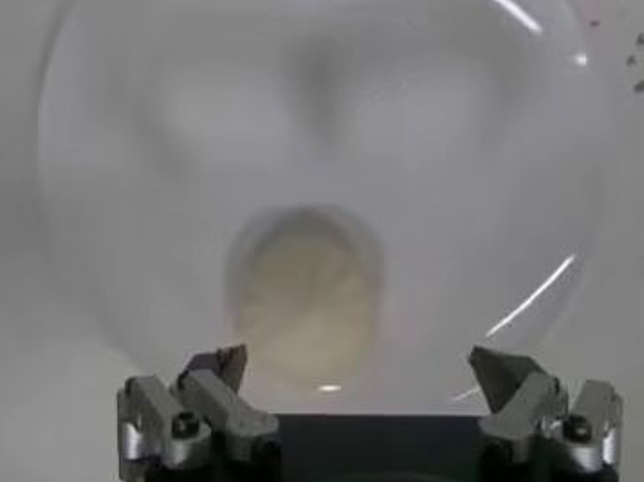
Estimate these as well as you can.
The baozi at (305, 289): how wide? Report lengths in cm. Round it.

I'd say 9 centimeters.

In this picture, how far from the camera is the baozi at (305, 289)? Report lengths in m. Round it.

Somewhere near 0.34 meters.

